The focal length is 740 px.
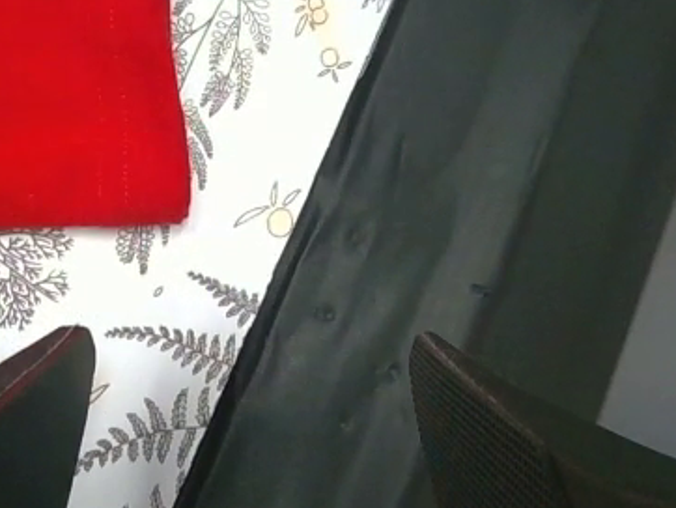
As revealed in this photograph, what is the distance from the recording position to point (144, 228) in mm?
199

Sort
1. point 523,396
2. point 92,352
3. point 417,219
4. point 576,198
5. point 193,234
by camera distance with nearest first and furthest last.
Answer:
1. point 523,396
2. point 92,352
3. point 193,234
4. point 417,219
5. point 576,198

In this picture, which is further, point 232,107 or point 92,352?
point 232,107

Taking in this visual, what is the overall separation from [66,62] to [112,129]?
0.02 m

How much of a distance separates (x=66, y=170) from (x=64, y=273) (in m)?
0.03

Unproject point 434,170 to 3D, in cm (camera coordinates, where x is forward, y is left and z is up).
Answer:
(23.4, -2.9, 2.6)

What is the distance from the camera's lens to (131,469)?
0.646ft

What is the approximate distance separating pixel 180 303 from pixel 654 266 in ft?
0.54

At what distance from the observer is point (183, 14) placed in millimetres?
205

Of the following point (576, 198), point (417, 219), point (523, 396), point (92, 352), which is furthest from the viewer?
point (576, 198)

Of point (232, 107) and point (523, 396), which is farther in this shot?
point (232, 107)

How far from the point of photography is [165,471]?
20.0 cm

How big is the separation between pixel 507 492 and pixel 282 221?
13.2cm

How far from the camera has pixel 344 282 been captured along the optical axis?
22.2 cm

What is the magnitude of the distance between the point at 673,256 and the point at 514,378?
75 millimetres

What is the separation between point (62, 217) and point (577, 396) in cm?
17.5

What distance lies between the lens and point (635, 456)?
0.288 feet

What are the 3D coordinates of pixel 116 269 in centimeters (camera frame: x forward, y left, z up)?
(19.6, 6.1, -0.4)

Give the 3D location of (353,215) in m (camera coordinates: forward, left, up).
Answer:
(0.224, -0.004, 0.012)

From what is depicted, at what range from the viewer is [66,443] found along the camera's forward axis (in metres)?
0.13

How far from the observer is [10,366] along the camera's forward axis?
114 millimetres

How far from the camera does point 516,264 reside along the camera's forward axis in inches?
9.63

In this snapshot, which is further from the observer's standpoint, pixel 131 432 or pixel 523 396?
pixel 131 432
